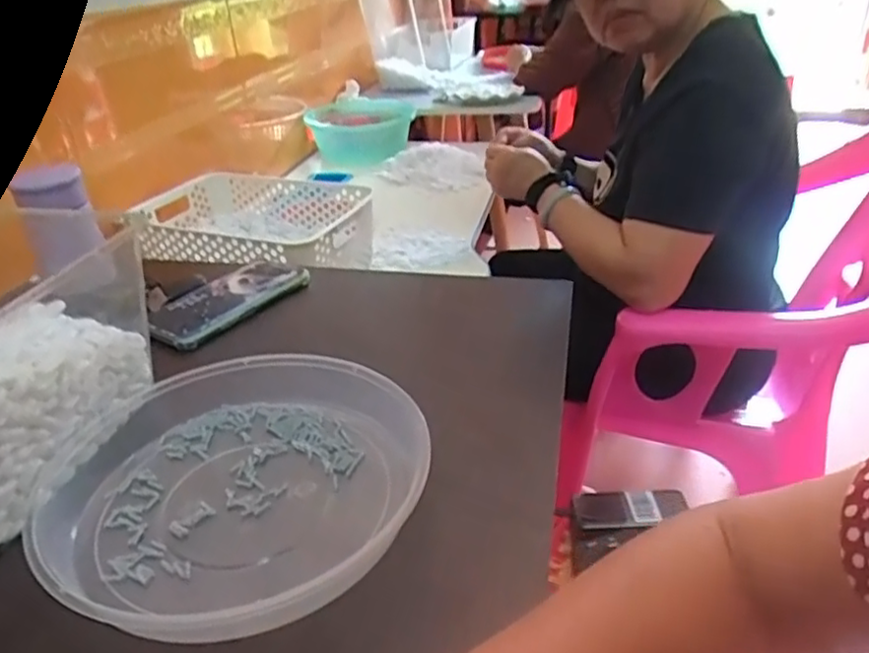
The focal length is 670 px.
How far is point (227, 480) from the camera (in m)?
0.411
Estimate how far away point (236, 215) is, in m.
0.897
